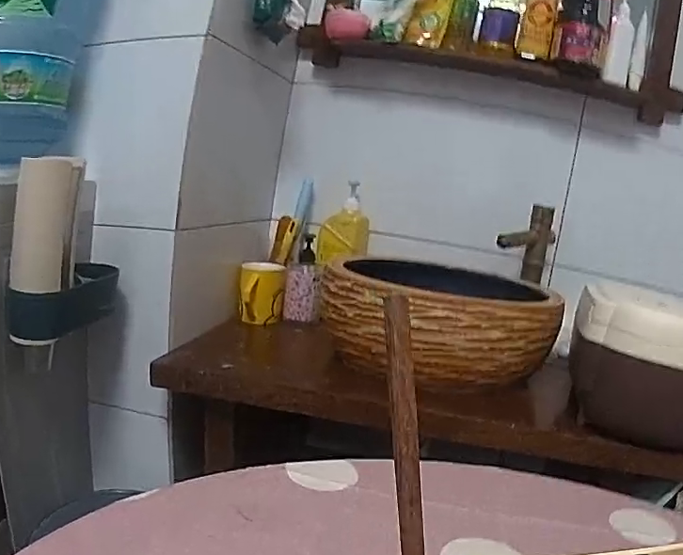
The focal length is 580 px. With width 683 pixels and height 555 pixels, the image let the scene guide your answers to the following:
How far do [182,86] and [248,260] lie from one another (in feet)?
1.365

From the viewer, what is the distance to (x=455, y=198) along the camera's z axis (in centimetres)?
114.7

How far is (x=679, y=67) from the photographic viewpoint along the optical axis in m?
1.008

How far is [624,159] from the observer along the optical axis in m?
1.060

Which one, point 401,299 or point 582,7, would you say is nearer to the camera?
point 401,299

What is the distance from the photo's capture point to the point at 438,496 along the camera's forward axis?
0.501 metres

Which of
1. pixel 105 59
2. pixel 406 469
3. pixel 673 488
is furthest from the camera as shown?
pixel 105 59

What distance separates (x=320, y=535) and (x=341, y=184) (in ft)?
2.843

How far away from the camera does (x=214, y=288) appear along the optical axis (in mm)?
1009

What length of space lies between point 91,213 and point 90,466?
440mm

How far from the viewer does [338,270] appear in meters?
0.853

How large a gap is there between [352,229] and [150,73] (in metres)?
0.500

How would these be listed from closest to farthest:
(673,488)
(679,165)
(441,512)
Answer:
(441,512) < (673,488) < (679,165)

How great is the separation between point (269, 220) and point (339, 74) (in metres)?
0.338

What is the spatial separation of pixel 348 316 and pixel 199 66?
1.448 feet

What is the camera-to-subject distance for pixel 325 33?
1.085 metres

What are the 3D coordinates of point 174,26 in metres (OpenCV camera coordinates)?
(-0.269, -0.397, 0.815)

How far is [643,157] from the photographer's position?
1050mm

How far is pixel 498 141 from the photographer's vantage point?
43.94 inches

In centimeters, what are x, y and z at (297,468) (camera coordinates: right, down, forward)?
(-4.5, 18.0, 53.0)

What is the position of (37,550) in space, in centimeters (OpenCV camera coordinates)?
(-24.0, 18.3, 35.6)

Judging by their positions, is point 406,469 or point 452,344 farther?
point 452,344

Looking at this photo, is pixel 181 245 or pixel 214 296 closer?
pixel 181 245
